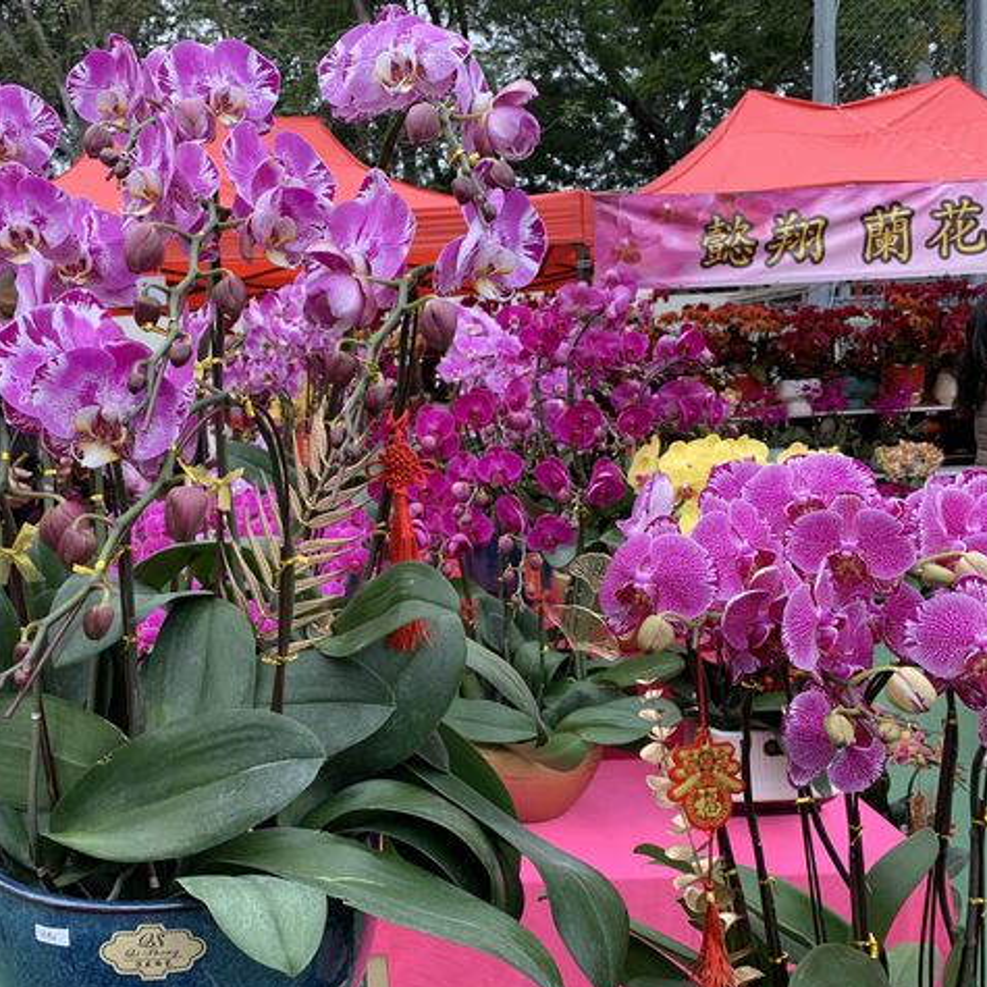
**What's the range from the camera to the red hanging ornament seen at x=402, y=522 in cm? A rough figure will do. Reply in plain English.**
Seen from the camera, the red hanging ornament seen at x=402, y=522 lies at a depth of 123 cm.

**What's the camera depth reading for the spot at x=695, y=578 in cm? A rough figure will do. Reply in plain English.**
The camera sees the spot at x=695, y=578 at a depth of 104 cm.

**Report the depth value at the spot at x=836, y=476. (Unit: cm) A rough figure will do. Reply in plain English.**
The photo places the spot at x=836, y=476 at a depth of 105 cm.

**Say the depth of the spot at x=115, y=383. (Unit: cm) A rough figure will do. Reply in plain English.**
The spot at x=115, y=383 is at a depth of 95 cm.

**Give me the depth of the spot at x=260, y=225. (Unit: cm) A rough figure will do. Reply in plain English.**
The spot at x=260, y=225 sits 106 cm from the camera.

